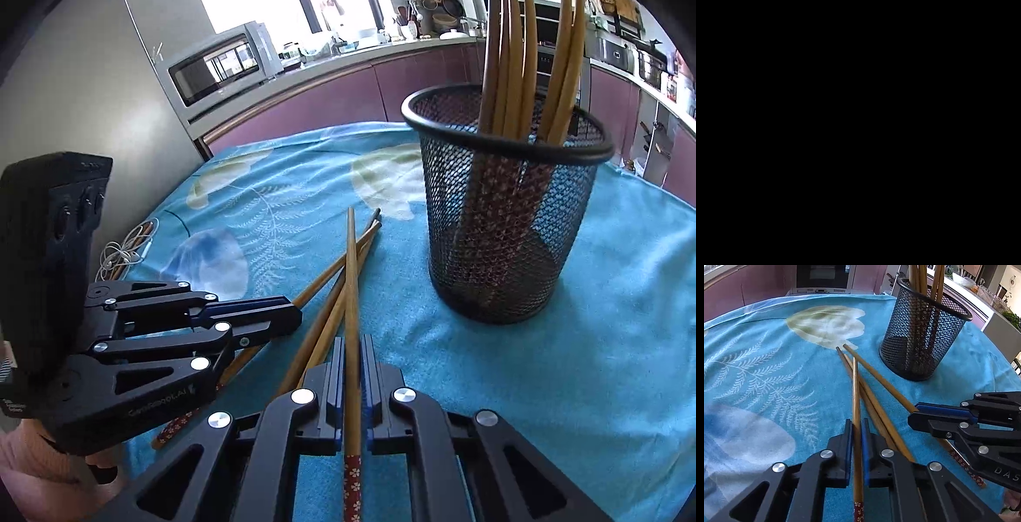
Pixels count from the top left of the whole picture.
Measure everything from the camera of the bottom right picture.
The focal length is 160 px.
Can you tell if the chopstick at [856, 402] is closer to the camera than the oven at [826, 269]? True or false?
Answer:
True
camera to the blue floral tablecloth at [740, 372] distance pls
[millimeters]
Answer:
About 136 millimeters
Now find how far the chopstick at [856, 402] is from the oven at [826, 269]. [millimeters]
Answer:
About 2323 millimeters
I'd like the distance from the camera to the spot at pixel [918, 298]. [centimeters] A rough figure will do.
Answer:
About 11 centimeters
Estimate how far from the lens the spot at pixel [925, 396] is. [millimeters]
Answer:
About 172 millimeters
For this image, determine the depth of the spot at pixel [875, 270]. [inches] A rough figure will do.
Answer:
About 67 inches
